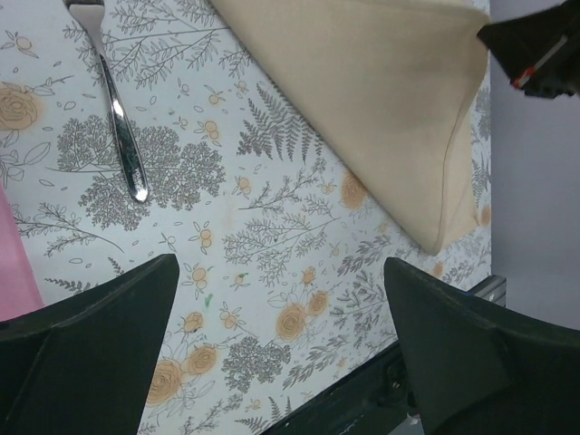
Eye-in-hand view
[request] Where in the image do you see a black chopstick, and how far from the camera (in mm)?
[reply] Not visible.
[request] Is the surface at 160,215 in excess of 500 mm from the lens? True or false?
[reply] False.
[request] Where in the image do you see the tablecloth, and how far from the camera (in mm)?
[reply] 281,285, 379 mm
